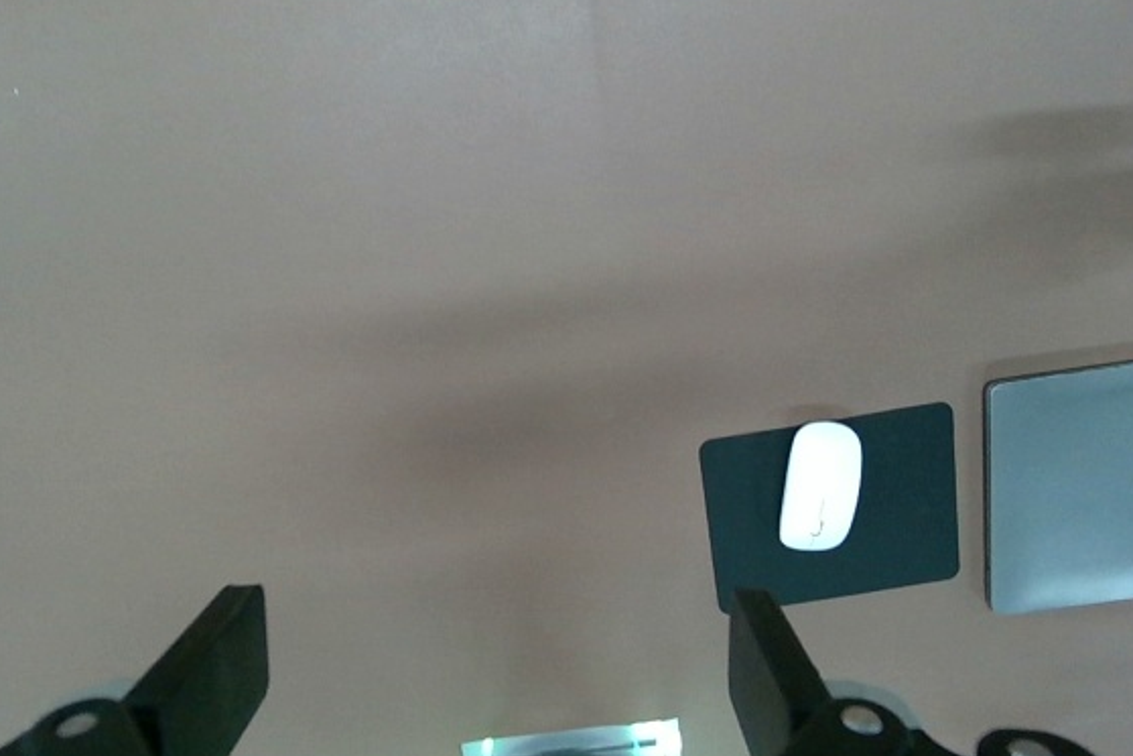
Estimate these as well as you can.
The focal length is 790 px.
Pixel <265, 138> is 0.0 cm above the table.
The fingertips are 44.5 cm off the table.
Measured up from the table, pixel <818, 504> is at 1.8 cm.
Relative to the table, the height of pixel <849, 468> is 1.7 cm.
